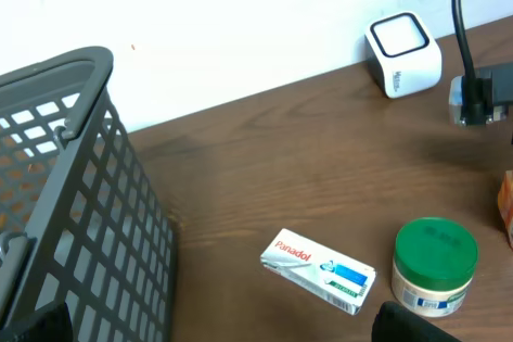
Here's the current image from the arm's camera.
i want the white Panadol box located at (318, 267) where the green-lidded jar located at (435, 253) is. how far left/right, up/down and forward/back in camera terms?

right: 8.1 cm, up: 2.9 cm, back: 8.4 cm

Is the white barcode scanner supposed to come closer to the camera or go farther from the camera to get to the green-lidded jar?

closer

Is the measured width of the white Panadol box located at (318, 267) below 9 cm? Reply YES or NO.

YES

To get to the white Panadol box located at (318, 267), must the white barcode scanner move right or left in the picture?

left

